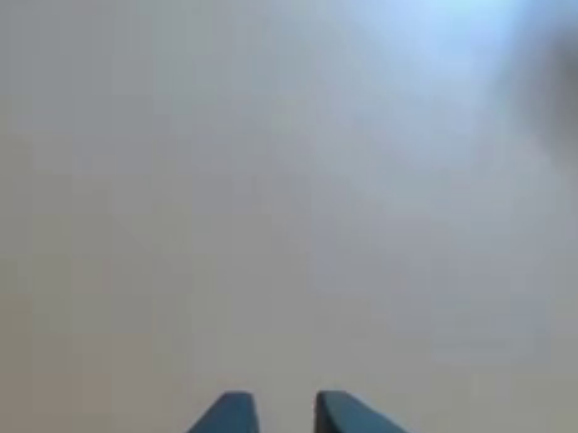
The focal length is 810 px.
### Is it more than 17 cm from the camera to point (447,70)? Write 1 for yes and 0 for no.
1

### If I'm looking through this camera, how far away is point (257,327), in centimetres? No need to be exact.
25 cm

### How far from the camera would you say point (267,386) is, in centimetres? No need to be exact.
24 cm

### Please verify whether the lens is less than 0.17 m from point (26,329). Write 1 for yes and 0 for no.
0

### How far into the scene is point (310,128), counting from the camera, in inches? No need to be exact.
13 in

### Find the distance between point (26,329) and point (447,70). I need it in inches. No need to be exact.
9 in

